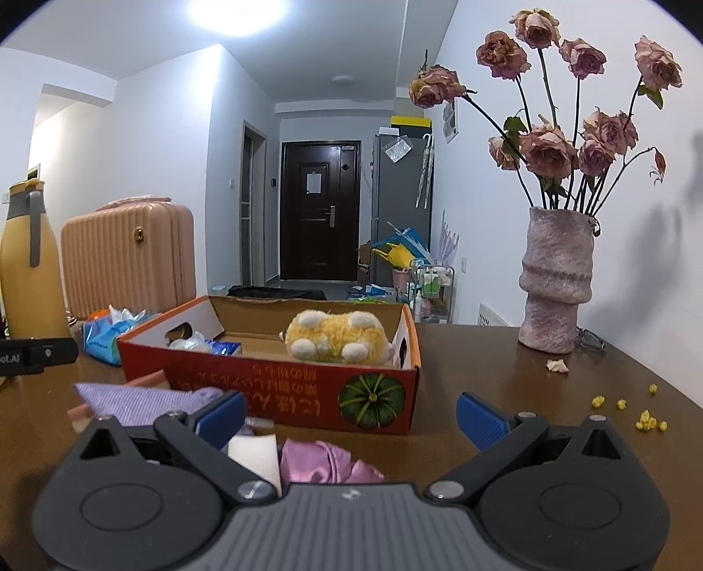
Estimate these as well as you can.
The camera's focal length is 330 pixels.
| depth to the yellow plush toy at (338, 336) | 317 mm |
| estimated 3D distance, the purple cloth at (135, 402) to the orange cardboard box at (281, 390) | 142 mm |
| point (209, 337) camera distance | 483 mm |
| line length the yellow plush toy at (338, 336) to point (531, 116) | 1091 mm |
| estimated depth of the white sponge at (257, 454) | 178 mm |
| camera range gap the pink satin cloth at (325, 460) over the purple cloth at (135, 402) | 36 mm |
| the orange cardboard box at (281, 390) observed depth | 287 mm |
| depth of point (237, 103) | 2781 mm |
